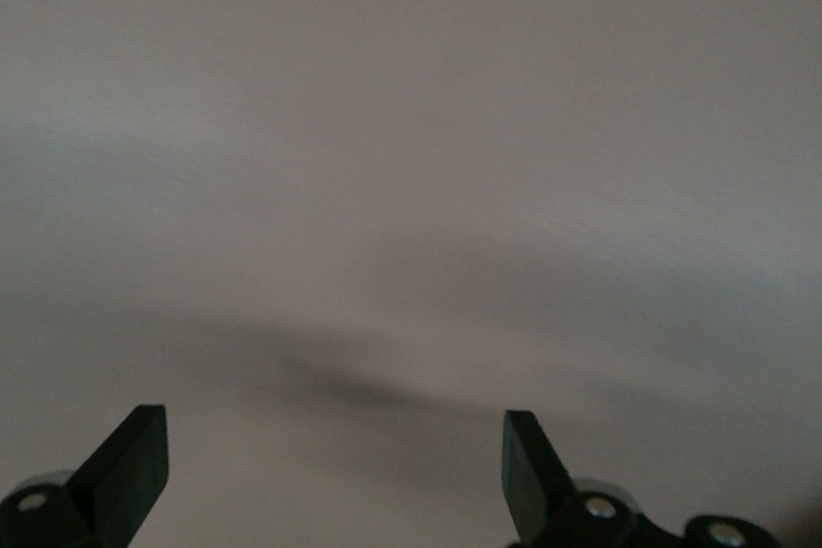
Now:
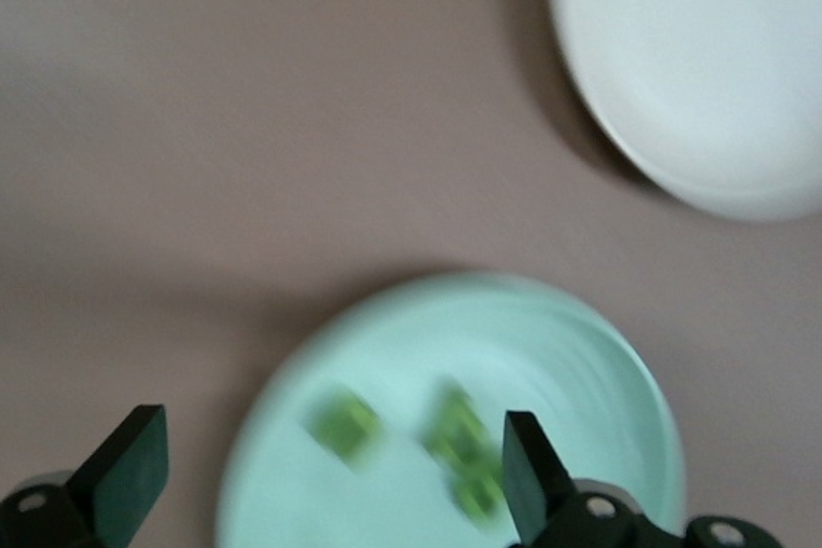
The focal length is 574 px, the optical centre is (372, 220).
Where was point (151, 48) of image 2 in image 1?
[552, 309]
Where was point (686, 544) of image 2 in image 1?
on the gripper
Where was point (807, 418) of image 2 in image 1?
out of view
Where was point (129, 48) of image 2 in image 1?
[533, 314]
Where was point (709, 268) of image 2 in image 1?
out of view
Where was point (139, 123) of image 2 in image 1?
[555, 381]
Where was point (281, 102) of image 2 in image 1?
[681, 330]
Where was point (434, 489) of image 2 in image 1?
out of view
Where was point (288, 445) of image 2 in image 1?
out of view
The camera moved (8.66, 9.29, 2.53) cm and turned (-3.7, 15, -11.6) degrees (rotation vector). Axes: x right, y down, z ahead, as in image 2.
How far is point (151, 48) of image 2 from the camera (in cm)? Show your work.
In image 1: (552, 309)
Lens distortion: small
Without the rotation = (552, 309) rotated by (3.7, -15, 11.6) degrees = (380, 286)
Disparity in y = 286 − 48 = 238 px
Pixels from centre = 286 − 220 = 66 px
Depth = (focal length × move down − pixels from centre × move ahead) ÷ disparity = (574 × 9.29 − 66 × 2.53) ÷ 238 = (5332.46 − 166.98) ÷ 238 = 5165.48 ÷ 238 = 21.7 cm
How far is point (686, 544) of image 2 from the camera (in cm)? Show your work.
In image 1: it moves with the camera, so can't triangulate
Depth by eye ≈ 9.8 cm
